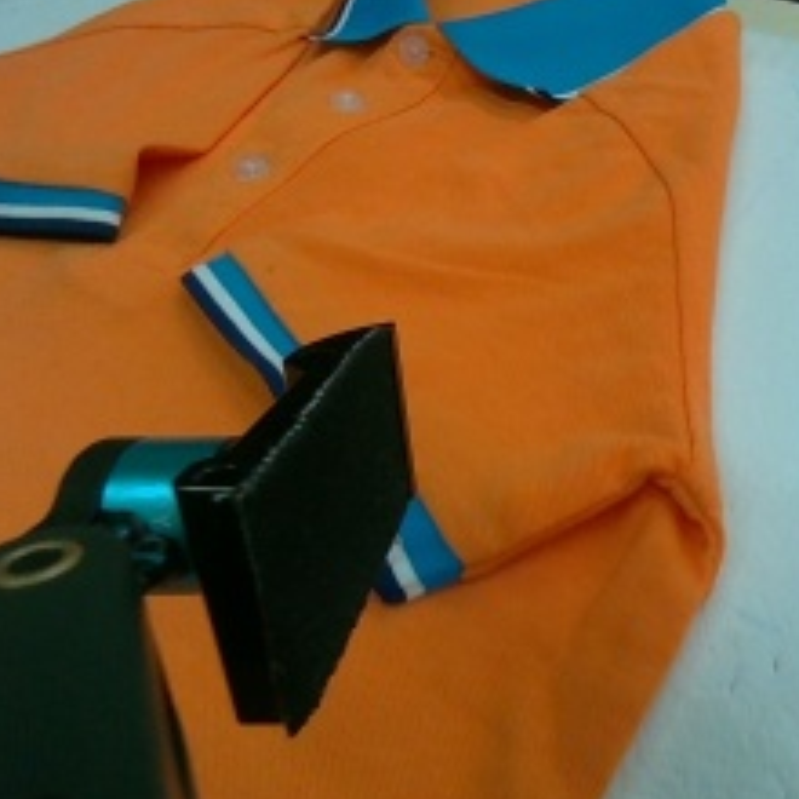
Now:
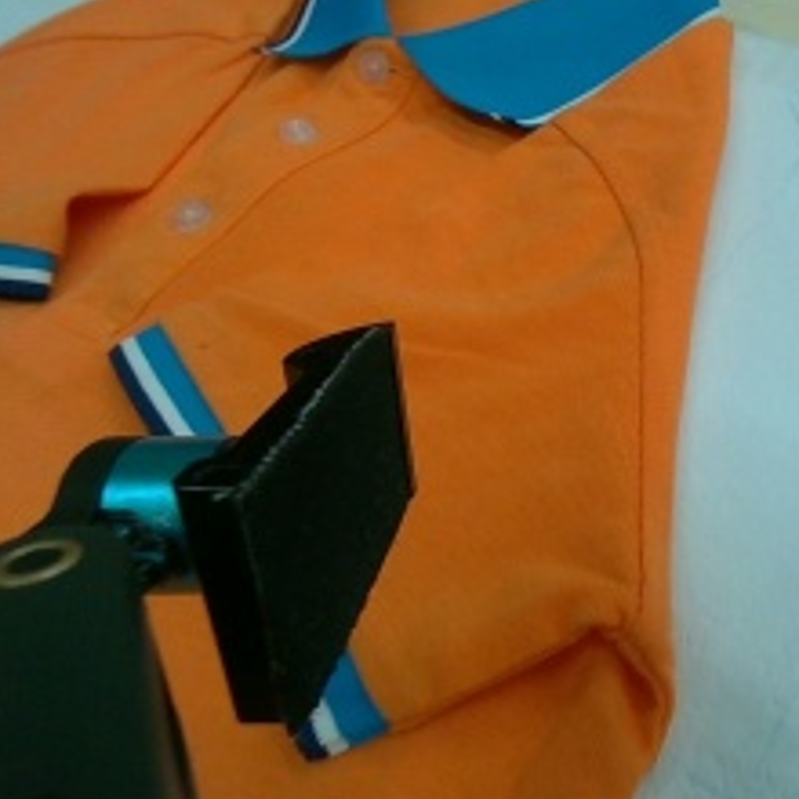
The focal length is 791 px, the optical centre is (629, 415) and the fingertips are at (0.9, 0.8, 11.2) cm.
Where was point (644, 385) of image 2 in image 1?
[681, 296]
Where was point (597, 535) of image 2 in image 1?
[647, 409]
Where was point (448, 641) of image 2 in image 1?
[516, 493]
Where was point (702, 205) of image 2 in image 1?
[723, 156]
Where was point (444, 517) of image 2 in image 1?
[501, 405]
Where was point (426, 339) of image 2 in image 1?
[476, 264]
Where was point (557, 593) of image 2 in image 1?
[615, 449]
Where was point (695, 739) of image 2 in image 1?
[742, 582]
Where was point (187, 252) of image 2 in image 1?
[249, 197]
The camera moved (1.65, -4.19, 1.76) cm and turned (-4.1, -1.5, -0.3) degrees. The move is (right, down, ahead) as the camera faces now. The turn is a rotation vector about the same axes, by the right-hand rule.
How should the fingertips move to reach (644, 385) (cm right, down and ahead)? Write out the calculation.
Match in image 1: (681, 296)
Lens distortion: small
With the camera's turn undone = (681, 296) rotated by (4.1, 1.5, 0.3) degrees = (703, 237)
Disparity in y = 237 − 385 = -148 px
Pixels from centre = 237 − 415 = -178 px
Depth = (focal length × move down − pixels from centre × move ahead) ÷ disparity = (791 × (-4.19) − (-178) × 1.76) ÷ (-148) = (-3314.29 − (-313.28)) ÷ (-148) = -3001.01 ÷ (-148) = 20.3 cm
Right of the camera = (x − centre x) × depth ÷ focal length = (644 − 629) × 20.3 ÷ 791 = 0.4 cm
Down from the camera = (y − centre y) × depth ÷ focal length = (385 − 415) × 20.3 ÷ 791 = -0.8 cm
Offset = (right, down, depth) − fingertips = (0.4, -0.8, 20.3) − (0.9, 0.8, 11.2) = (-0.5, -1.6, 9.1) cm
Between the fingers? no
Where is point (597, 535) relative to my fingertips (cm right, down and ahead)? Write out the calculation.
Match in image 1: (647, 409)
Lens distortion: small
With the camera's turn undone = (647, 409) rotated by (4.1, 1.5, 0.3) degrees = (668, 352)
Disparity in y = 352 − 535 = -183 px
Pixels from centre = 352 − 415 = -63 px
Depth = (focal length × move down − pixels from centre × move ahead) ÷ disparity = (791 × (-4.19) − (-63) × 1.76) ÷ (-183) = (-3314.29 − (-110.88)) ÷ (-183) = -3203.41 ÷ (-183) = 17.5 cm
Right of the camera = (x − centre x) × depth ÷ focal length = (597 − 629) × 17.5 ÷ 791 = -0.7 cm
Down from the camera = (y − centre y) × depth ÷ focal length = (535 − 415) × 17.5 ÷ 791 = 2.7 cm
Offset = (right, down, depth) − fingertips = (-0.7, 2.7, 17.5) − (0.9, 0.8, 11.2) = (-1.6, 1.9, 6.3) cm
Between the fingers? no
